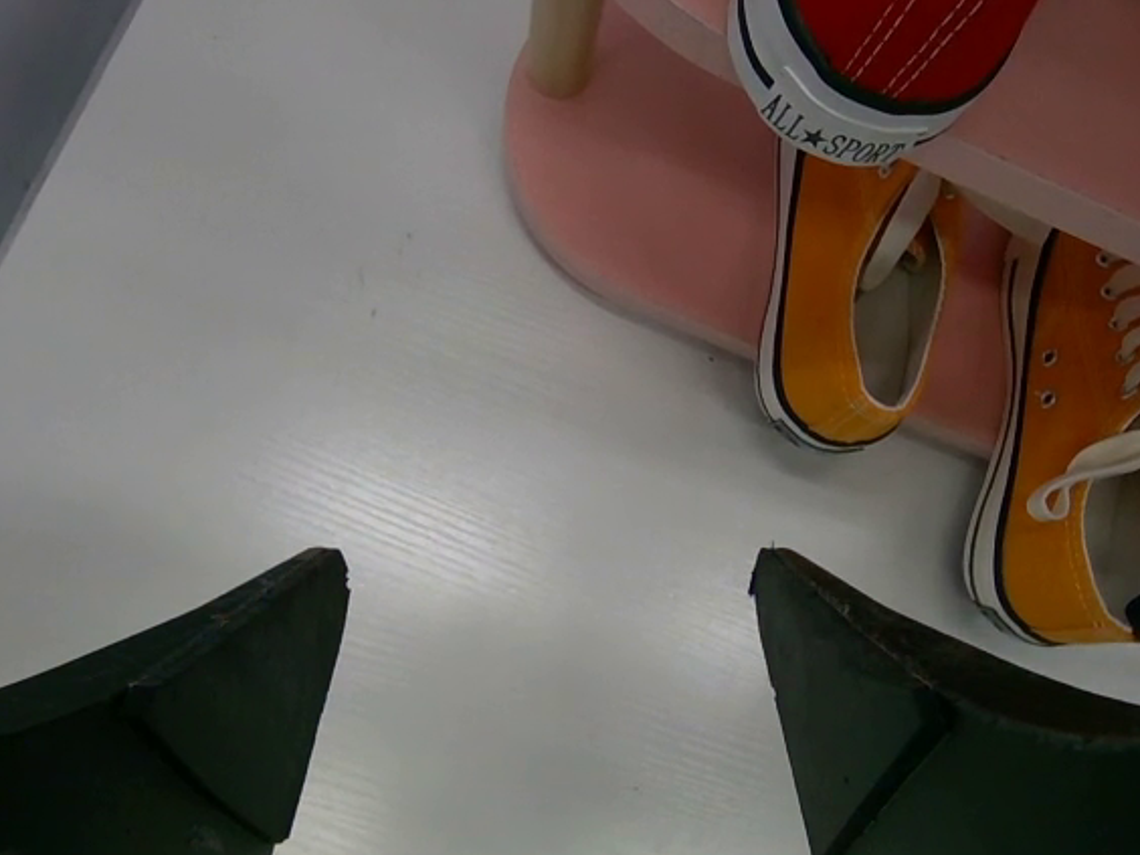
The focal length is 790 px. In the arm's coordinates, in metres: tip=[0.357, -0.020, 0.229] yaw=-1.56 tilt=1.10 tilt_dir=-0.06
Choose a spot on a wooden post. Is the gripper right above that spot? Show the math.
Wooden post: at (562, 19)
Spot straight below the gripper: (500, 610)
Error right in the image ≈ 0.018 m
Error up in the image ≈ 0.234 m
Image right, in the arm's axes = (cos(yaw), sin(yaw)) = (cos(-1.56), sin(-1.56)) = (0.011, -1.000)
Image up, in the arm's axes = (-sin(yaw), cos(yaw)) = (1.000, 0.011)
Move = error right · image right + error up · image up = 0.018 · (0.011, -1.000) + 0.234 · (1.000, 0.011) = (0.234, -0.015) m
Target = tip + move = (0.357, -0.020) + (0.234, -0.015) = (0.591, -0.035) m
Distance to move = √(0.234² + (-0.015)²) = 0.234 m
Lined up (within 0.02 m)? 0.234 ≥ 0.02, so no
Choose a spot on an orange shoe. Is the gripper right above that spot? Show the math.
Orange shoe: at (1106, 338)
Spot straight below the gripper: (500, 610)
Error right in the image ≈ 0.244 m
Error up in the image ≈ 0.106 m
Image right, in the arm's axes = (cos(yaw), sin(yaw)) = (cos(-1.56), sin(-1.56)) = (0.011, -1.000)
Image up, in the arm's axes = (-sin(yaw), cos(yaw)) = (1.000, 0.011)
Move = error right · image right + error up · image up = 0.244 · (0.011, -1.000) + 0.106 · (1.000, 0.011) = (0.109, -0.243) m
Target = tip + move = (0.357, -0.020) + (0.109, -0.243) = (0.466, -0.263) m
Distance to move = √(0.109² + (-0.243)²) = 0.266 m
Lined up (within 0.02 m)? 0.266 ≥ 0.02, so no
